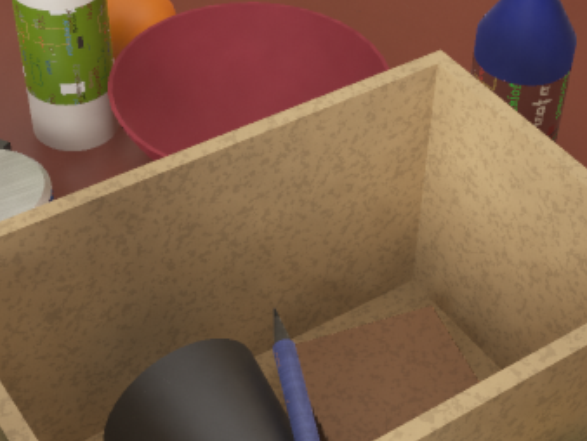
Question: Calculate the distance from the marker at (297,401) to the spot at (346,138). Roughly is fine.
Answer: roughly 6 inches

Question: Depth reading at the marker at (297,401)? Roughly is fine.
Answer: roughly 24 inches

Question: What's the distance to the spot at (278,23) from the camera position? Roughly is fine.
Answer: roughly 36 inches

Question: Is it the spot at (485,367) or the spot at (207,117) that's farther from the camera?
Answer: the spot at (207,117)

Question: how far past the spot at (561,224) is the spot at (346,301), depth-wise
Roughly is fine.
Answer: roughly 5 inches

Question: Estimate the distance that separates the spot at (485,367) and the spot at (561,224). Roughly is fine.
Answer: roughly 5 inches

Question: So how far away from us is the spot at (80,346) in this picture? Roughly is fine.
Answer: roughly 25 inches

